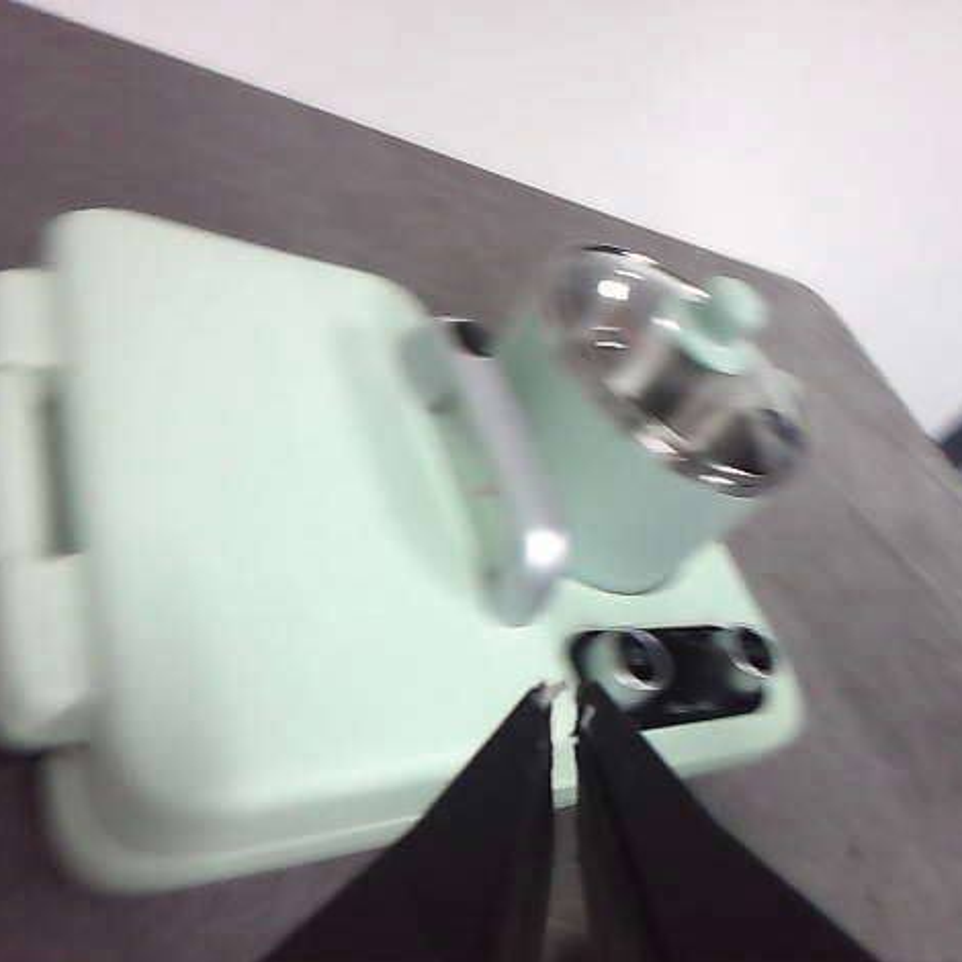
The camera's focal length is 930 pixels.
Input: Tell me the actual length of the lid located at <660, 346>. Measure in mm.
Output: 152 millimeters
